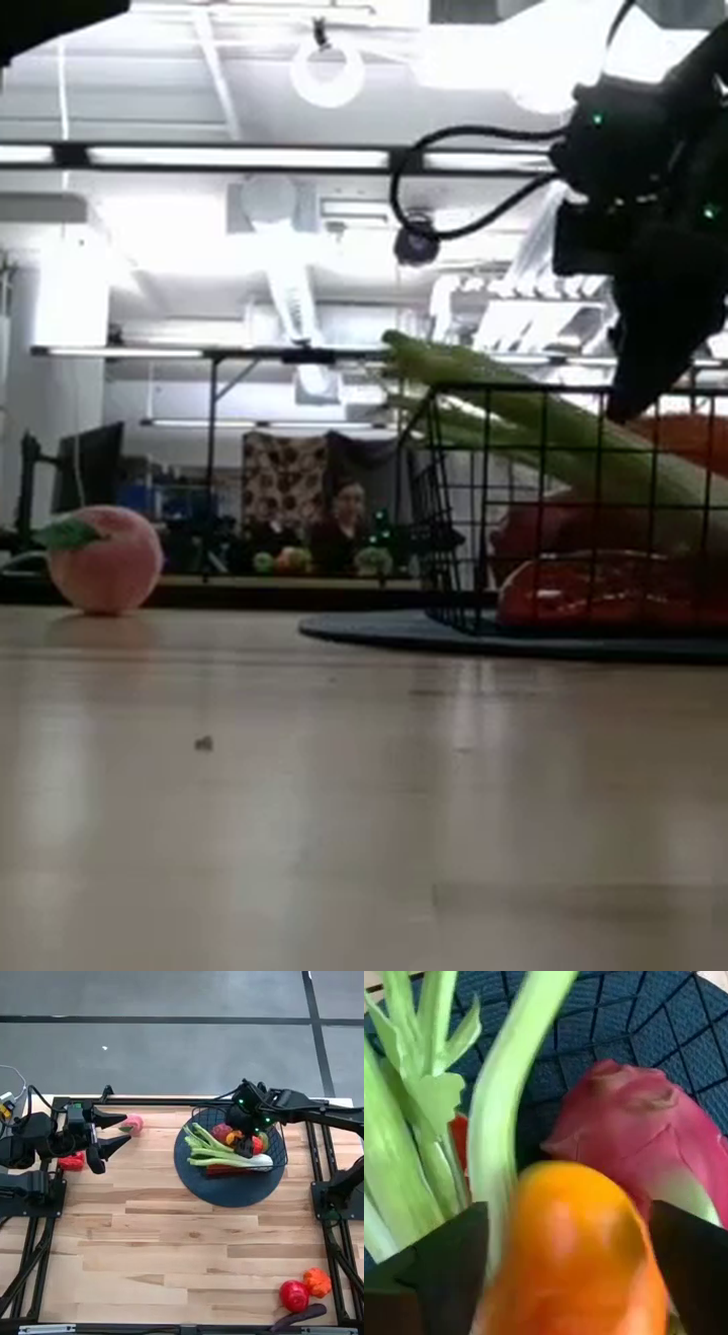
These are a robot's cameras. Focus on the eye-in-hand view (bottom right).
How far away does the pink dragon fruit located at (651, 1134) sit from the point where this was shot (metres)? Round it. The depth is 0.14 m.
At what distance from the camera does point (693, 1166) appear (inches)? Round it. That's 5 in.
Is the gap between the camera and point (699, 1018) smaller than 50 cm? Yes
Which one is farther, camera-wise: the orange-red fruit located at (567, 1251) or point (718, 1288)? The orange-red fruit located at (567, 1251) sits farther back.
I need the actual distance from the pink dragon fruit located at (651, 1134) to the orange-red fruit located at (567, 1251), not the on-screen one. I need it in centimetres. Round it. 6 cm or so.
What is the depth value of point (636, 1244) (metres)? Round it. About 0.12 m from the camera.
